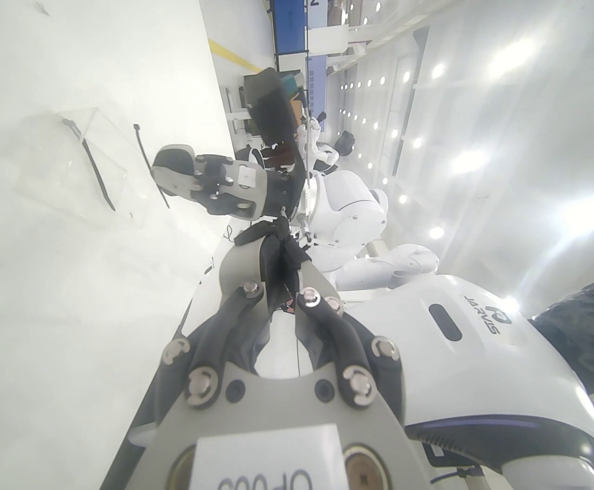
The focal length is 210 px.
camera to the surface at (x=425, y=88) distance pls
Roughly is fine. 448 centimetres
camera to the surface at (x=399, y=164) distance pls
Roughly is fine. 534 centimetres
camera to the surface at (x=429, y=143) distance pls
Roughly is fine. 451 centimetres
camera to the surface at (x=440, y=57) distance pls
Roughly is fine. 411 centimetres
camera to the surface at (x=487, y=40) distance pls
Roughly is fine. 335 centimetres
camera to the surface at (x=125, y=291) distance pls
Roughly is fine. 28 centimetres
